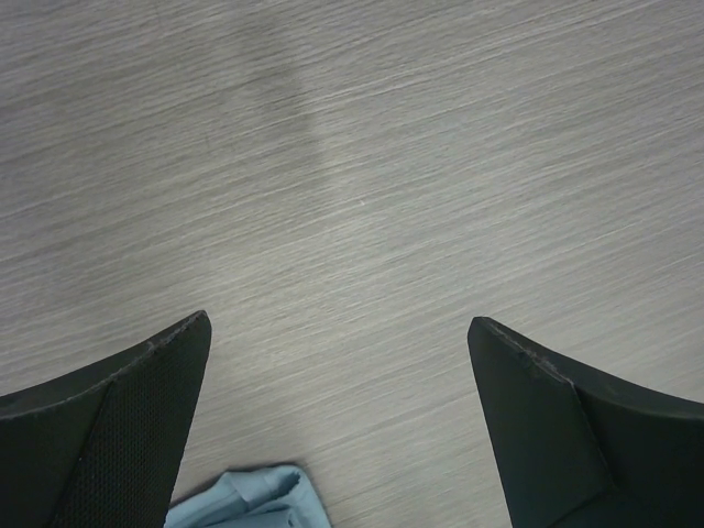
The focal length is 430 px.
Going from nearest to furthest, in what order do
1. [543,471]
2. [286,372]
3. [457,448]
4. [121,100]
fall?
1. [543,471]
2. [121,100]
3. [286,372]
4. [457,448]

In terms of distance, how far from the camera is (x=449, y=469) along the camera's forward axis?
16.06 inches

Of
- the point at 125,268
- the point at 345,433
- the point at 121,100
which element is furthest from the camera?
the point at 345,433

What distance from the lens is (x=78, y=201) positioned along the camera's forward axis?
0.856 ft

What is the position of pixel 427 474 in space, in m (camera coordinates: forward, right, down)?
(0.404, 0.070, 0.196)

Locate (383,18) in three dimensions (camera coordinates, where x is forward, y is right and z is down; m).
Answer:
(0.260, 0.018, -0.150)

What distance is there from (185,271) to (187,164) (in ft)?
0.233

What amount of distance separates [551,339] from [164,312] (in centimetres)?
31.6

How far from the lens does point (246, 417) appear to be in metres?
0.341

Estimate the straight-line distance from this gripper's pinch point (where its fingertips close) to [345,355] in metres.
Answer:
0.197

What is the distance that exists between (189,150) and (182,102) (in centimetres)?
2.7

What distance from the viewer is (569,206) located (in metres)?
0.333

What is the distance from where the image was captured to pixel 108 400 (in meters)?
0.083

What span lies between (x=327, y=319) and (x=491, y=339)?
0.680 feet

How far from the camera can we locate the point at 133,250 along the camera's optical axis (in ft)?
0.912

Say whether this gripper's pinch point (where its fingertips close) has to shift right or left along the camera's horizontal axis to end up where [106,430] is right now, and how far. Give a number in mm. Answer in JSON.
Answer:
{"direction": "left", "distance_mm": 44}

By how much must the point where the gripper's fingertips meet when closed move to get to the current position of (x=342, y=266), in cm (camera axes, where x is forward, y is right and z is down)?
(16.3, -0.4, -1.8)

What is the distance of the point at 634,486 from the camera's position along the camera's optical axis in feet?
0.216

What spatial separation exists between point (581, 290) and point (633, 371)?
0.121 metres

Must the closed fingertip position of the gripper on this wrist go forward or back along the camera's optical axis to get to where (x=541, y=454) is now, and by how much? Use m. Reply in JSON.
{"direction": "back", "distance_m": 0.054}

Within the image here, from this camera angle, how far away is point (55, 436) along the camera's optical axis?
2.65 inches

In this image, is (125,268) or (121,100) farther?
(125,268)

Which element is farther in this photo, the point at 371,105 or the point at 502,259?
the point at 502,259

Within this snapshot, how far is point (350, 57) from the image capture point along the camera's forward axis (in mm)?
264

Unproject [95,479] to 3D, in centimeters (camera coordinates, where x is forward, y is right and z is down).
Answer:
(7.8, -4.7, 3.9)

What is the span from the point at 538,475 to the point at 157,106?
0.262 m

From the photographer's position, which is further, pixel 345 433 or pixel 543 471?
pixel 345 433
